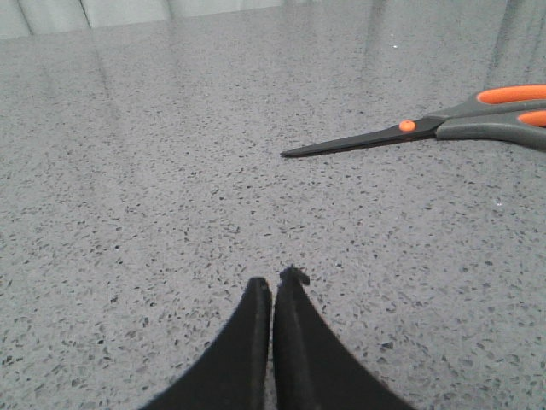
> How should the TCP move, along its own three axes, to reach the scissors located at (508, 114)? I need it in millimetres.
147mm right / 22mm up / 161mm forward
